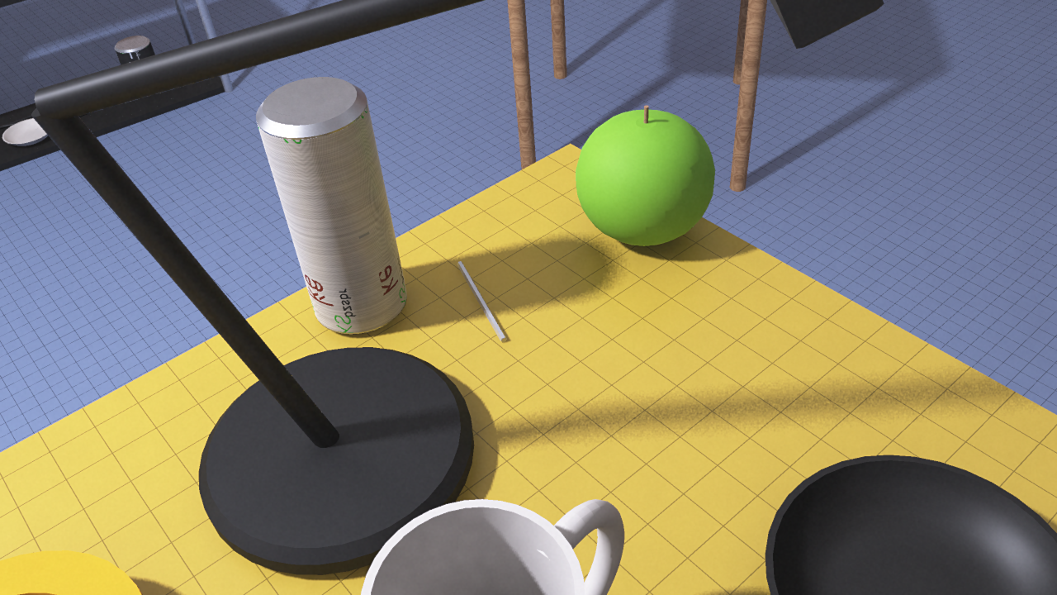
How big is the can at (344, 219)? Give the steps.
Real size ≈ 13.7 cm
Edge pixels: (302, 79), (377, 328)
Apparent size = √((377 - 302)² + (328 - 79)²) = 260 px
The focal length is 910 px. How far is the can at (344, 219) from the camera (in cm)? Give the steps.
Distance = focal length × real size / apparent size = 910 × 13.7 / 260 = 48.0 cm
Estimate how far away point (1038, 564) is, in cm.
36.3
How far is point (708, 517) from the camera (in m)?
0.405
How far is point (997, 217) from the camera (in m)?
1.527
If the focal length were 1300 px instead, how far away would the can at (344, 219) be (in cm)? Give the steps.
Distance = focal length × real size / apparent size = 1300 × 13.7 / 260 = 68.5 cm
